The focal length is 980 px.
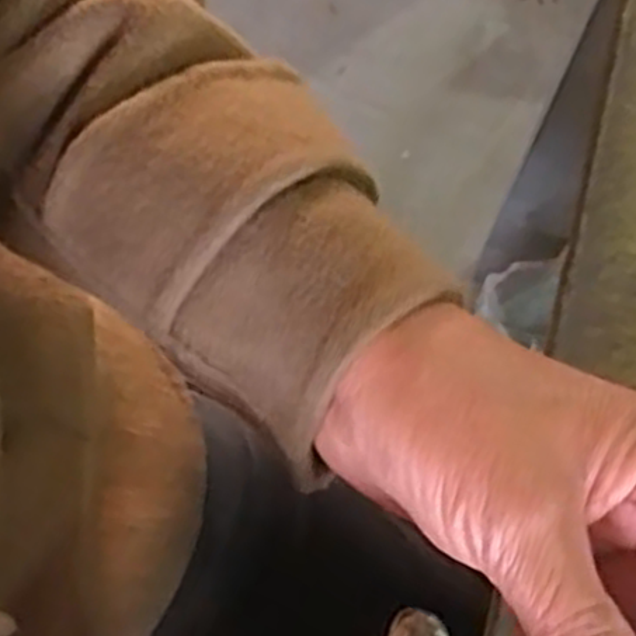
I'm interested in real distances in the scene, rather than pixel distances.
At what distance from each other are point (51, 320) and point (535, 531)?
0.772ft

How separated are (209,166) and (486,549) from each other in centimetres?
12.2

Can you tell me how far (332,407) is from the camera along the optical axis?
0.832 feet

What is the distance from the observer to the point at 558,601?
22.0 cm

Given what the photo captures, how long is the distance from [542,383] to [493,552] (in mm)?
44

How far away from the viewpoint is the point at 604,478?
235mm

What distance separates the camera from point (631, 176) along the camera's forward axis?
39.9cm

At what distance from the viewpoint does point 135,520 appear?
0.436 metres

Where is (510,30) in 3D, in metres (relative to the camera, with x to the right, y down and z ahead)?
(0.259, -0.384, 1.316)

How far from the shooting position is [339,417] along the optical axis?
25.1cm

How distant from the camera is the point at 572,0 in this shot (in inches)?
52.76

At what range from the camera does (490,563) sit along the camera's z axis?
22.6cm

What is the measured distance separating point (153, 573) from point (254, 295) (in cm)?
20.9

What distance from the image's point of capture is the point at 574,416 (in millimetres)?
237

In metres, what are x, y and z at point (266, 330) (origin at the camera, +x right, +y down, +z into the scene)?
(-0.013, 0.004, 0.261)

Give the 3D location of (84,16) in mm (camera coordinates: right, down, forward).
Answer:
(-66, -86, 290)
